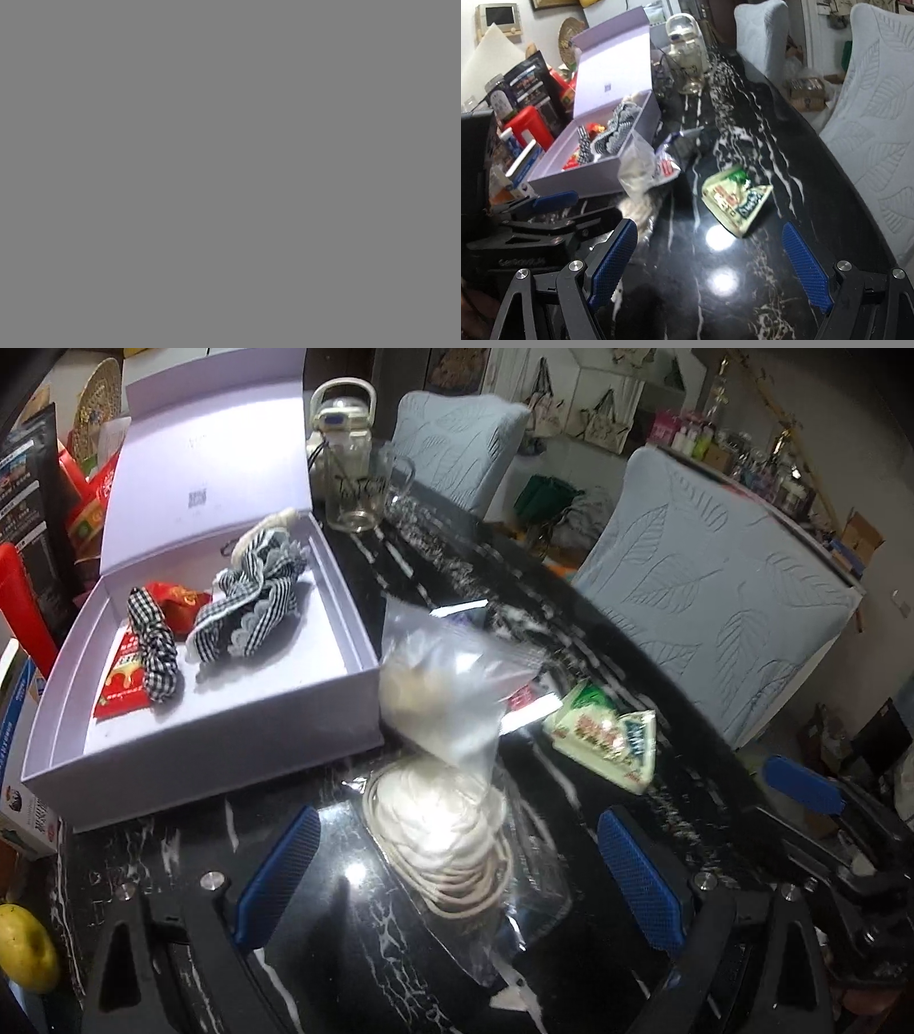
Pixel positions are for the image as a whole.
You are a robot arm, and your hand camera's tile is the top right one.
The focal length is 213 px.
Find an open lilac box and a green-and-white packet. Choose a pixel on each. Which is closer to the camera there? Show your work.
Open lilac box: pixel (601, 174), depth ≈ 26.7 cm
Green-and-white packet: pixel (734, 199), depth ≈ 21.4 cm
Depths: 21.4 < 26.7
Answer: green-and-white packet
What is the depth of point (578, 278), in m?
0.06
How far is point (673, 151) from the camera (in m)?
0.26
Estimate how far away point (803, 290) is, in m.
0.14
